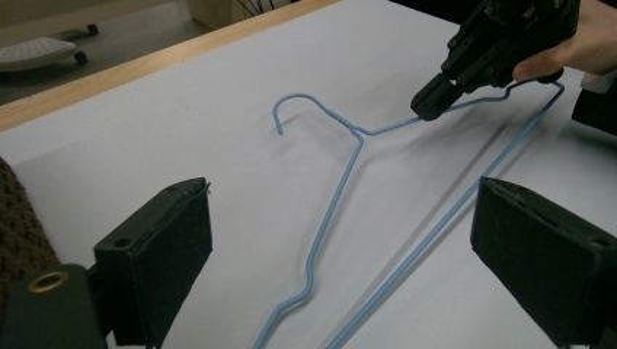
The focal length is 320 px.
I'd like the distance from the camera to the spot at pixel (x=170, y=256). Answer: 7.3 cm
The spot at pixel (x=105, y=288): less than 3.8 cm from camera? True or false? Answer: False
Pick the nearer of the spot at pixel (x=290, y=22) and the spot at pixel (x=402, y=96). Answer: The spot at pixel (x=402, y=96)
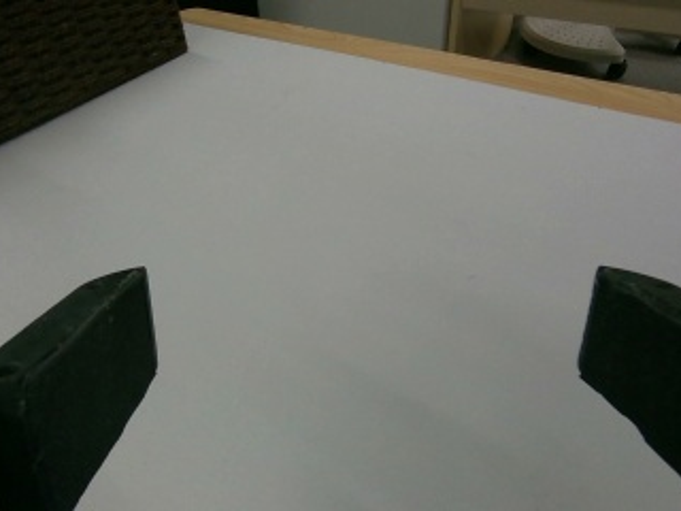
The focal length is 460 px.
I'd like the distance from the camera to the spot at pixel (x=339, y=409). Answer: 20.3 cm
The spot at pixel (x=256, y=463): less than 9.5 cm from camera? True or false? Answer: False
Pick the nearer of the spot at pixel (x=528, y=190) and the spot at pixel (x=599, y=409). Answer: The spot at pixel (x=599, y=409)
